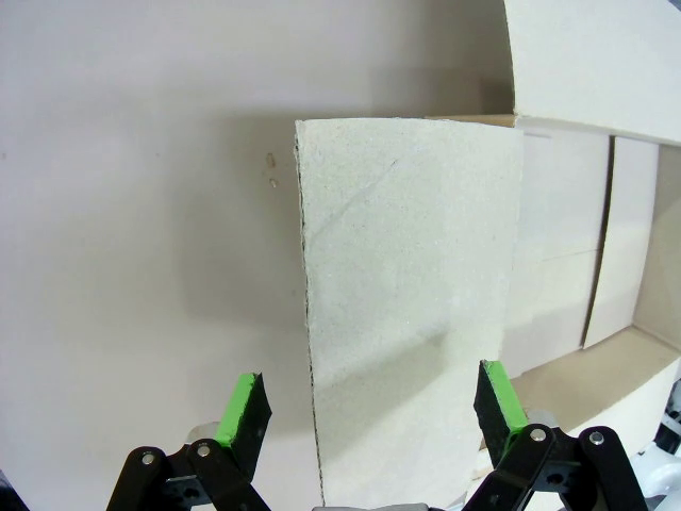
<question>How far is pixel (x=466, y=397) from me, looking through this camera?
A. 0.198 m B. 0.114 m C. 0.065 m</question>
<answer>A</answer>
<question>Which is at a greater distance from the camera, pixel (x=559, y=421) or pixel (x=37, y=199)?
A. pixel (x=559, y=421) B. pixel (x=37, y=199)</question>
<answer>A</answer>
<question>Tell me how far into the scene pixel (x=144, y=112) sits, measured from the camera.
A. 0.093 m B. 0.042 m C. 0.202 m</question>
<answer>C</answer>
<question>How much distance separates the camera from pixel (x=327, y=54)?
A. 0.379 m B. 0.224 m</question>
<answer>B</answer>
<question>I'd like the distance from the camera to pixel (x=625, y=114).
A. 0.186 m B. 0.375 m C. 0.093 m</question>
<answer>A</answer>
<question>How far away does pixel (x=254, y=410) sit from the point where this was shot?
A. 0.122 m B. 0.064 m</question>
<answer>A</answer>
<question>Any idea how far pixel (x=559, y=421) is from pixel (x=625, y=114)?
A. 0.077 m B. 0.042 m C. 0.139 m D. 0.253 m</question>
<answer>D</answer>
